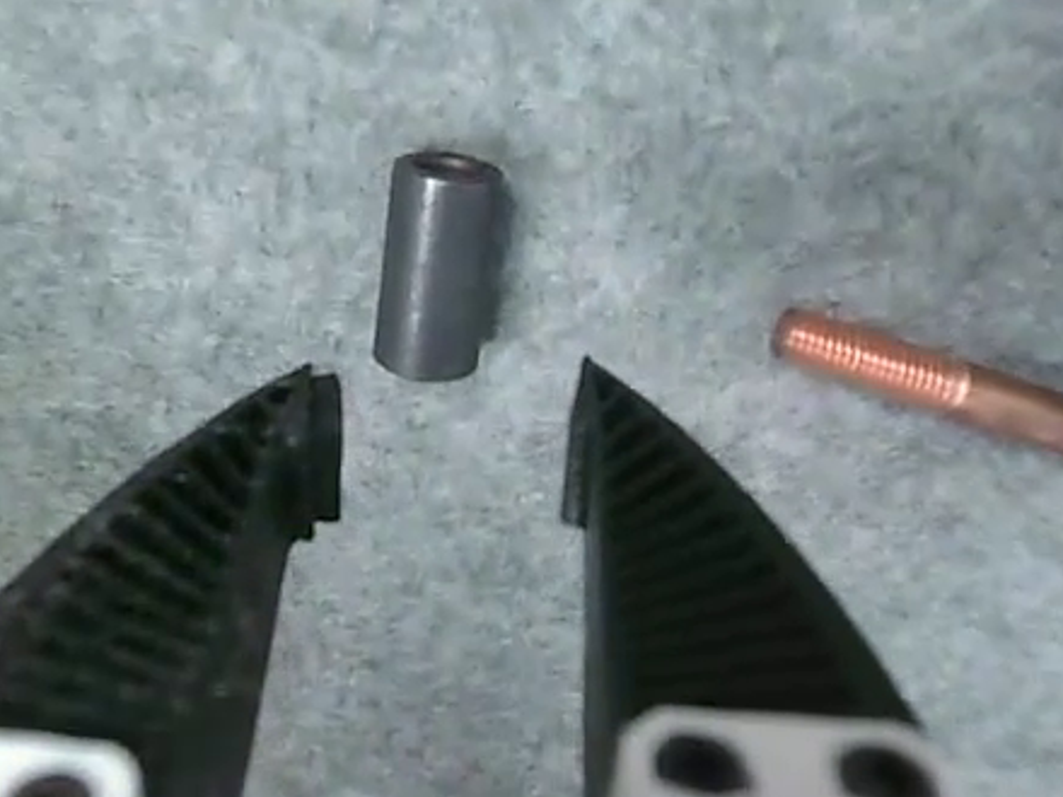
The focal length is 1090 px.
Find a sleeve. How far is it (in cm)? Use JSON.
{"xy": [443, 266], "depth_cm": 17.3}
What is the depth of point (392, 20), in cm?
16.7
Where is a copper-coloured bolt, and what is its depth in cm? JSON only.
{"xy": [994, 404], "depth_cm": 17.3}
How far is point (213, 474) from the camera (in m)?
0.113
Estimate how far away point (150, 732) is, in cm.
8.3
